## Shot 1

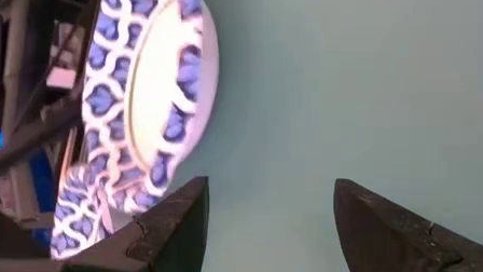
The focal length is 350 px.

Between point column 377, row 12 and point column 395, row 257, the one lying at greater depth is point column 377, row 12.
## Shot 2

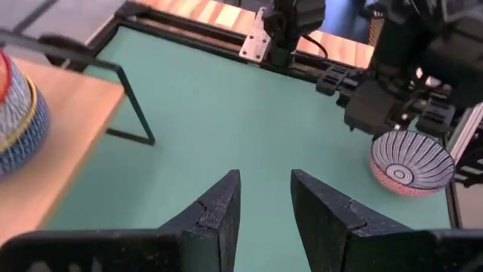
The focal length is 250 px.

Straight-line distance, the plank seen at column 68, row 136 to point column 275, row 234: 12.0in.
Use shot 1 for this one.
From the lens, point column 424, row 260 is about 2.4in away.
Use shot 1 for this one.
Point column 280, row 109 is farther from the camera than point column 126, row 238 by 4.3in.
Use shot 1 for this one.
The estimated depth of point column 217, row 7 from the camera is 9.0in.
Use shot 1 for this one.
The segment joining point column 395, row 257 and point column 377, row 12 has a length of 4.0in.
